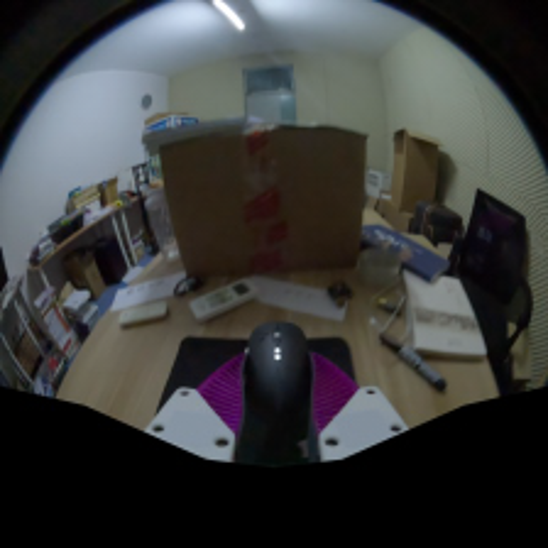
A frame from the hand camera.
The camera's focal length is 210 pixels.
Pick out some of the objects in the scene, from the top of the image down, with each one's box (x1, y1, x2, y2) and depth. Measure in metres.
blue box: [144, 115, 198, 132], 2.298 m
large cardboard box: [159, 127, 367, 276], 0.389 m
large cardboard box: [391, 130, 440, 213], 1.434 m
small white box: [365, 169, 391, 198], 2.629 m
clear plastic bottle: [144, 188, 179, 262], 0.480 m
large cardboard box: [377, 196, 413, 232], 1.992 m
white book: [404, 272, 487, 357], 0.290 m
white paper sheet: [110, 272, 186, 311], 0.435 m
white paper sheet: [252, 276, 347, 320], 0.425 m
white remote control: [191, 279, 257, 320], 0.372 m
white remote control: [120, 301, 169, 328], 0.372 m
black marker pen: [379, 333, 445, 391], 0.248 m
black mouse pad: [157, 338, 355, 411], 0.288 m

